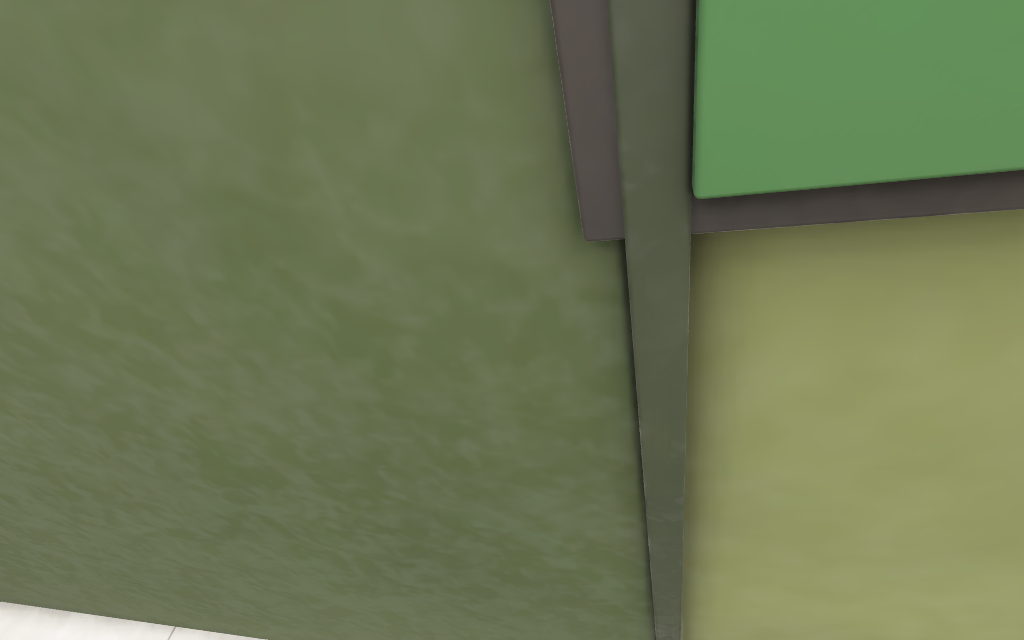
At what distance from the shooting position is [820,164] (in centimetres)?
20.2

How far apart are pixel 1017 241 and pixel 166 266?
18.66 inches

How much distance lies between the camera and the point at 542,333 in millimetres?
326

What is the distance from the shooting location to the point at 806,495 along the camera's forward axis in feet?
1.442

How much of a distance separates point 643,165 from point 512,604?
0.649 metres

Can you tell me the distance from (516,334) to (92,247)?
277 millimetres

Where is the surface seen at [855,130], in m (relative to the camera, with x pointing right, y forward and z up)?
(0.125, 0.191, 0.069)

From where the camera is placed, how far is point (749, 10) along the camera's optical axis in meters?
0.171

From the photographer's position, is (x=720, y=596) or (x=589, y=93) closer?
(x=589, y=93)

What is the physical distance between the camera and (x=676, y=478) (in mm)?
389

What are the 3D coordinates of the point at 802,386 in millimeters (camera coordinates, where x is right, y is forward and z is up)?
(193, 350, -44)

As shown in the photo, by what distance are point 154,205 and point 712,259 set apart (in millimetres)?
318

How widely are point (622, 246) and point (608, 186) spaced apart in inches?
1.79

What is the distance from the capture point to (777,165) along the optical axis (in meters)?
0.205

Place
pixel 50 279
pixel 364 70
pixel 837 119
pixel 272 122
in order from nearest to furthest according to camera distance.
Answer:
pixel 837 119, pixel 364 70, pixel 272 122, pixel 50 279

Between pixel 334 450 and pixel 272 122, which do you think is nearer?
pixel 272 122

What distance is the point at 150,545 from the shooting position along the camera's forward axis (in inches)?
30.52

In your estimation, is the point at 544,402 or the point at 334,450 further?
the point at 334,450

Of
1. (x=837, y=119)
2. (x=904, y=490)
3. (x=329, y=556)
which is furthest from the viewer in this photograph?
(x=329, y=556)

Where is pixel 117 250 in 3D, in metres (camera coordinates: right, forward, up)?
(-0.251, 0.336, 0.044)

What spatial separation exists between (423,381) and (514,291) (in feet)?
0.384

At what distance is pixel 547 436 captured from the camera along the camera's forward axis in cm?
40.4

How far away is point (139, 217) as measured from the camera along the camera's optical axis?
0.312 meters
